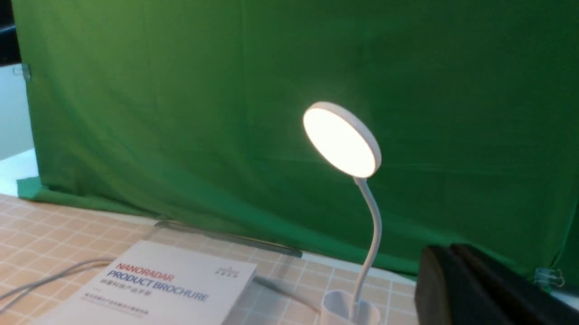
[request] Tell me which of the point at (117, 79) and the point at (417, 85) is more distant from the lens.
[reply] point at (117, 79)
[request] between the point at (530, 144) and the point at (139, 157) which is further from camera
[reply] point at (139, 157)
[request] From where this photo was taken, how far away is the point at (91, 308), in mm? Digits only.
[reply] 513
[request] Depth to the point at (220, 225), please. Use mm. Digits only.
[reply] 750
